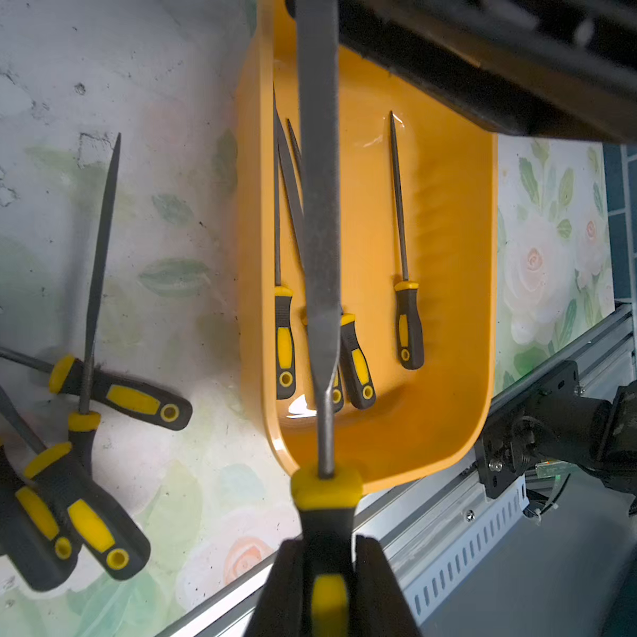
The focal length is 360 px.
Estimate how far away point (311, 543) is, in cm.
8.9
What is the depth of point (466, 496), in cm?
32.7
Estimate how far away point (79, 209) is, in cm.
16.2
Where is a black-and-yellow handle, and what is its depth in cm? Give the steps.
Position in the image: (104, 525)
Edges: (42, 453), (140, 569)
Apparent size = √((140 - 42)² + (569 - 453)²) = 152 px
True size ≈ 6.0 cm
Depth = focal length · true size / apparent size = 360 · 6.0 / 152 = 14.2 cm
